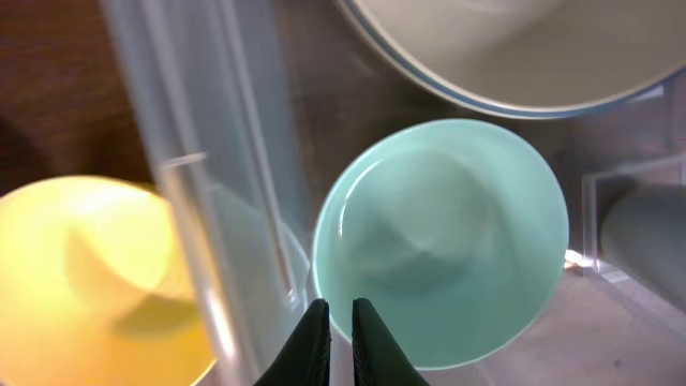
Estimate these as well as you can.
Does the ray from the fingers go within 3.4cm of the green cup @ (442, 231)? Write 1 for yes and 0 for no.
0
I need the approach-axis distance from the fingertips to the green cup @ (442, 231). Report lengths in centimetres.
11.2cm.
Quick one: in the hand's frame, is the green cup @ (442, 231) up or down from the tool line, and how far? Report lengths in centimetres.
4.3cm down.
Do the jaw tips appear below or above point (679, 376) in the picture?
Above.
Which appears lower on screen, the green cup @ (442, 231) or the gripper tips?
The gripper tips.
